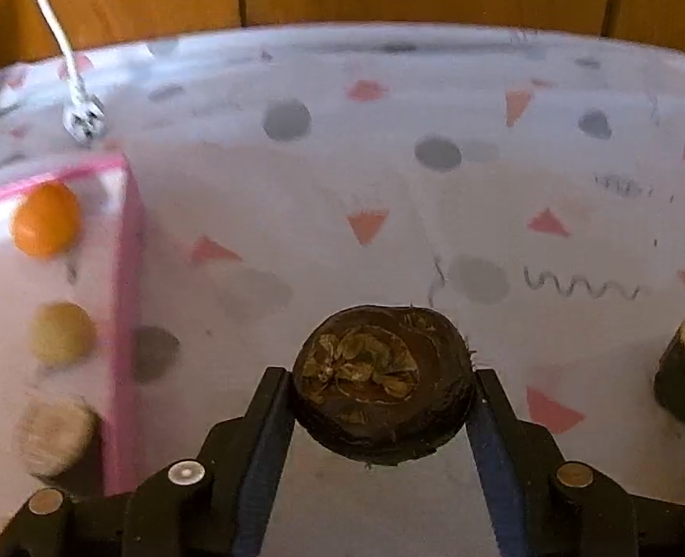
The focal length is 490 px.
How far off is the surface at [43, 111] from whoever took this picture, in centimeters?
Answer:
The depth is 36.3 centimeters.
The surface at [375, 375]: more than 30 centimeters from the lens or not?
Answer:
No.
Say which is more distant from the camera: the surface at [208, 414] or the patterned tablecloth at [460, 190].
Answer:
That would be the patterned tablecloth at [460, 190].
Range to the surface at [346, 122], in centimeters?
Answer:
About 30.7 centimeters from the camera.
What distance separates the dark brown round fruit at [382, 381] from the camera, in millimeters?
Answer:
Close to 110 millimeters.
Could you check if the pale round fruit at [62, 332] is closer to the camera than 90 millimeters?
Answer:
No.
